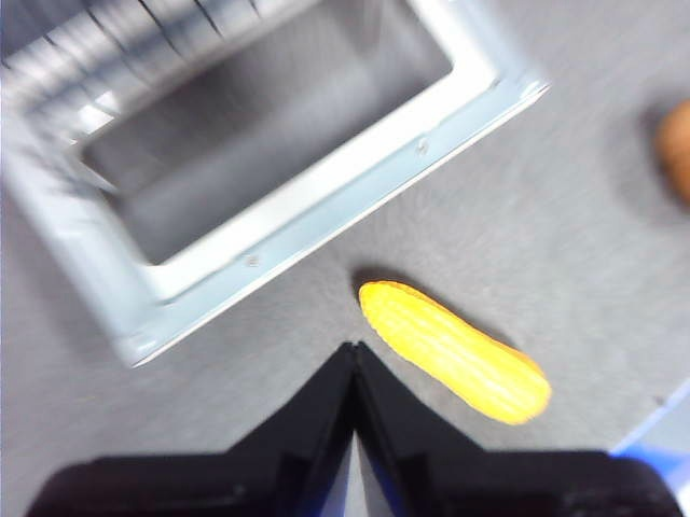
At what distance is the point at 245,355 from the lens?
0.330 m

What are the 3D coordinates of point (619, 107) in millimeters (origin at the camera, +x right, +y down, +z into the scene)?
(196, -112, 362)

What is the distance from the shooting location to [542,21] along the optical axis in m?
0.358

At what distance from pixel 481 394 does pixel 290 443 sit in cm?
24.5

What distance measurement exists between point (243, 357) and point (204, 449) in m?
0.064

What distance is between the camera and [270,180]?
339 millimetres

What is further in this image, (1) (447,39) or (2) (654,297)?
(2) (654,297)

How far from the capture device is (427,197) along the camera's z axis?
13.65 inches

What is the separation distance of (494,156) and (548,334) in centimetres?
13.3

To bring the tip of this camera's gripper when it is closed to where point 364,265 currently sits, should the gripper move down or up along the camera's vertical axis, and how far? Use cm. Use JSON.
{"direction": "up", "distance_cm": 2.5}

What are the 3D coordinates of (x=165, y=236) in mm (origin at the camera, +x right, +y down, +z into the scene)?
(-126, -15, 331)

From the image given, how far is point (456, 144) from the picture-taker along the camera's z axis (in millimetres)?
298

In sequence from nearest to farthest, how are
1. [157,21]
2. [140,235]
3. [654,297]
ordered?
1. [157,21]
2. [140,235]
3. [654,297]

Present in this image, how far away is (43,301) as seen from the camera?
0.321 m

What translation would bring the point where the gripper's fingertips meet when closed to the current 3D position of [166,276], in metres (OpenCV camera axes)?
(-0.109, -0.020, 0.160)

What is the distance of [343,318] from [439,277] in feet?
0.240

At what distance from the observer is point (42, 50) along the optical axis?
250 mm

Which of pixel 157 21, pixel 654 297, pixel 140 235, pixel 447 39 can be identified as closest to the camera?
pixel 157 21

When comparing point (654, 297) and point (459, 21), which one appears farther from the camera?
point (654, 297)

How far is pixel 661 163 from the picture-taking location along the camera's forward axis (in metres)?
0.363

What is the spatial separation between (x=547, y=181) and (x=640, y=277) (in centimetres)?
9.7

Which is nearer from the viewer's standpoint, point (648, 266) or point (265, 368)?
point (265, 368)

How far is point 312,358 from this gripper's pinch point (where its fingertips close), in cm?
21.6

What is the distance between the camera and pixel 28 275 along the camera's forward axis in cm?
32.2

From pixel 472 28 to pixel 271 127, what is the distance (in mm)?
145

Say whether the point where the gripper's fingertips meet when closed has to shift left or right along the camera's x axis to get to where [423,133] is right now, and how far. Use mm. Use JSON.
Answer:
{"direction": "right", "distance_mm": 42}

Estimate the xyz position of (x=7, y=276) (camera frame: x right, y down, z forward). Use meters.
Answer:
(-0.226, 0.011, 0.321)
